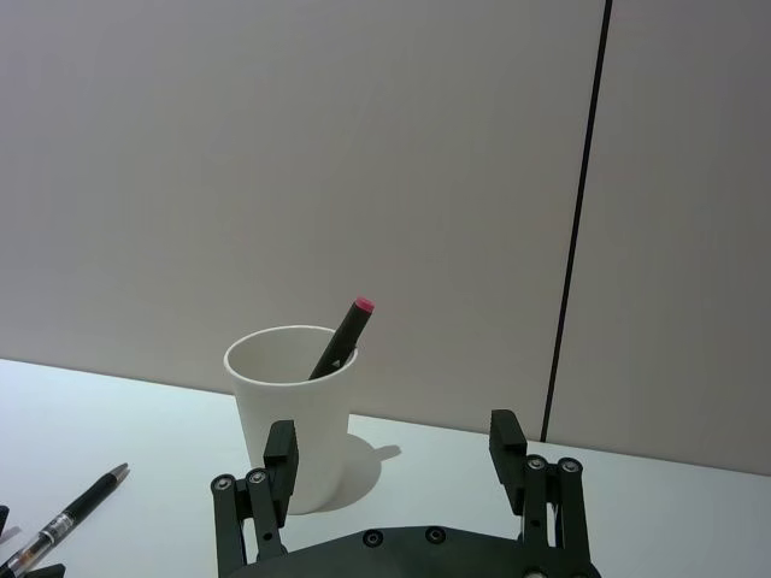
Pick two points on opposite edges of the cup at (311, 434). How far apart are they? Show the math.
Real size: about 13.0 cm
Endpoints: (282, 326), (329, 499)
Size in the image = sqrt((329 - 282)^2 + (499 - 326)^2) = 179 px
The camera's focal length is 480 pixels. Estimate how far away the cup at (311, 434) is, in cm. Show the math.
Distance from the camera = focal length * real size / size in the image = 480 * 13.0 / 179 = 34.9 cm
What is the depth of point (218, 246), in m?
0.423
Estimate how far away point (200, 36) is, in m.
0.366
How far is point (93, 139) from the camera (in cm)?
41.6
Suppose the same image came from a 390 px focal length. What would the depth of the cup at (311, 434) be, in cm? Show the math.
Distance from the camera = focal length * real size / size in the image = 390 * 13.0 / 179 = 28.3 cm
